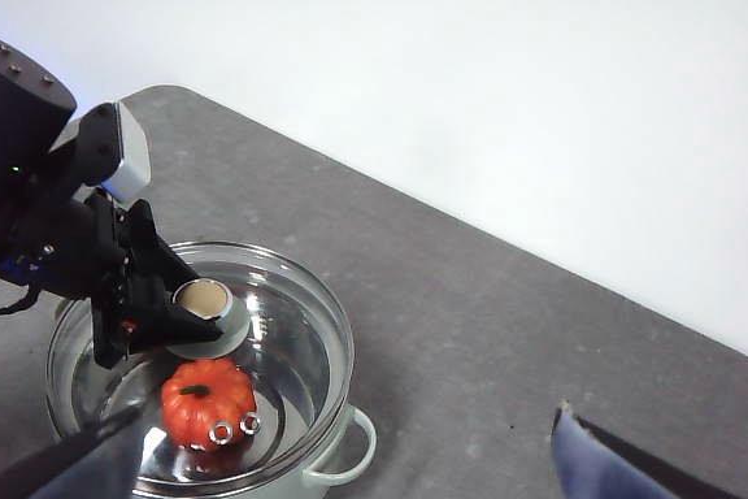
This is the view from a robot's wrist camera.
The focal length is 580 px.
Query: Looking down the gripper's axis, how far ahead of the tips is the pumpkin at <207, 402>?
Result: 12.0 inches
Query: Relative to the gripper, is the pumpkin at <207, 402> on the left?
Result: Yes
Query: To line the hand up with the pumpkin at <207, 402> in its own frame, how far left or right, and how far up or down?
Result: Left by 4.6 inches and down by 6.8 inches
